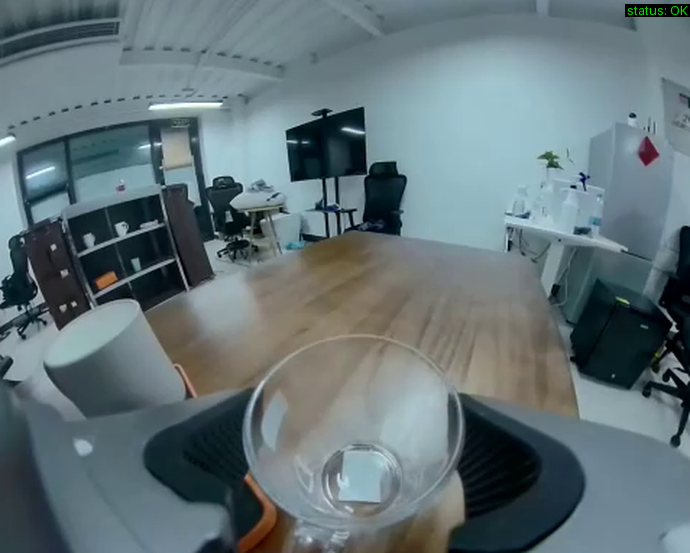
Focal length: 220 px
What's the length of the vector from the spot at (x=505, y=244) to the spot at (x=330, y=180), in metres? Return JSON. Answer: {"answer_m": 2.29}
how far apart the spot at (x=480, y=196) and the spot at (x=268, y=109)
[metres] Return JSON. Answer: {"answer_m": 3.66}
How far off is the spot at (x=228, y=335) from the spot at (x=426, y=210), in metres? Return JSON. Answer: {"answer_m": 2.37}
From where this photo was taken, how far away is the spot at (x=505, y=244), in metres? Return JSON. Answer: {"answer_m": 1.80}
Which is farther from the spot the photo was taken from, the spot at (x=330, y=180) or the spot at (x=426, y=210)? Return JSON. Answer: {"answer": "spot at (x=330, y=180)"}
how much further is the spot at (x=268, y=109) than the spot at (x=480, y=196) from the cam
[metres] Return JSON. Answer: {"answer_m": 1.37}
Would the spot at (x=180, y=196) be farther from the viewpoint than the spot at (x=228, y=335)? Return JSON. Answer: {"answer": true}
